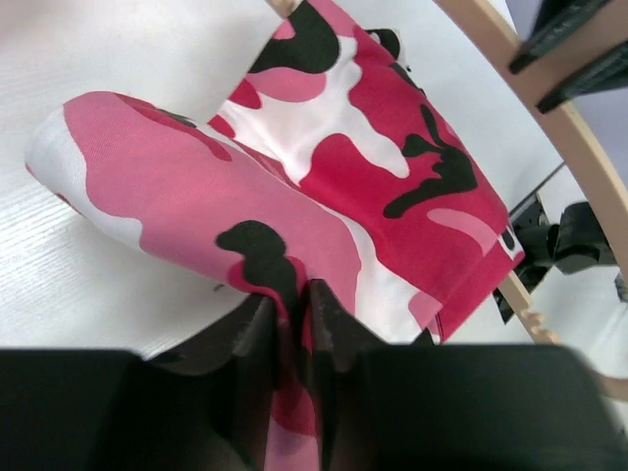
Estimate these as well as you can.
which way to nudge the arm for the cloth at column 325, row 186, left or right right
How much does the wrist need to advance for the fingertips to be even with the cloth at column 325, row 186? About 107 millimeters.
